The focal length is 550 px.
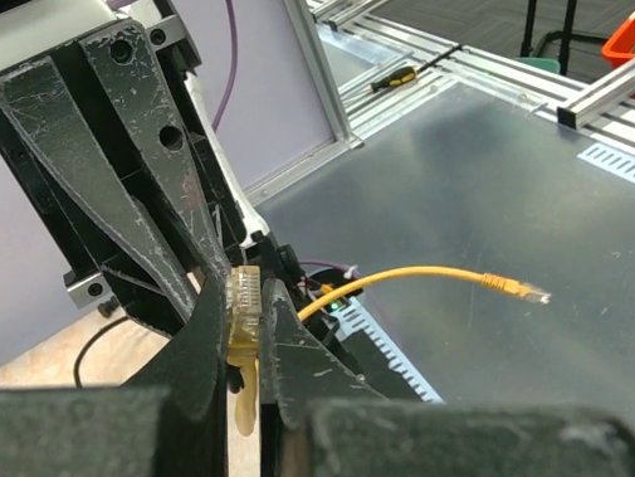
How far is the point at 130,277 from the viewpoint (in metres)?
0.193

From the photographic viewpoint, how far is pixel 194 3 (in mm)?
734

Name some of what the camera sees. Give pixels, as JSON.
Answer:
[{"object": "clear plug", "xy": [245, 311]}]

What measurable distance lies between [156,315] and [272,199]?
0.695 m

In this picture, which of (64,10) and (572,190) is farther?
(572,190)

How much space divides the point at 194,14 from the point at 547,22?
2.145m

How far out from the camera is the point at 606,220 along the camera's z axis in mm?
654

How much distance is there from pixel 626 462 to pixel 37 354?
907 mm

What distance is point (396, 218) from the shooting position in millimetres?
765

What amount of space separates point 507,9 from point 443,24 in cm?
29.6

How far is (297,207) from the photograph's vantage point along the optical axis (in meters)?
0.857

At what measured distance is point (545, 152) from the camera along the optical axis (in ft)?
2.512

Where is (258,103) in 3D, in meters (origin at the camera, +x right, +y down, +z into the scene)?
(-0.097, -0.215, 0.859)

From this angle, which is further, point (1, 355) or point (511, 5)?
point (511, 5)

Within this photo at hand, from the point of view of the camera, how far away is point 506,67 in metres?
0.941

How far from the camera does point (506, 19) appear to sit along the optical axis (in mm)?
2621

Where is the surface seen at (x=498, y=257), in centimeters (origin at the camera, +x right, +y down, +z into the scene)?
(20.7, 2.1, 66.3)

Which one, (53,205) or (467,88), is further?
(467,88)
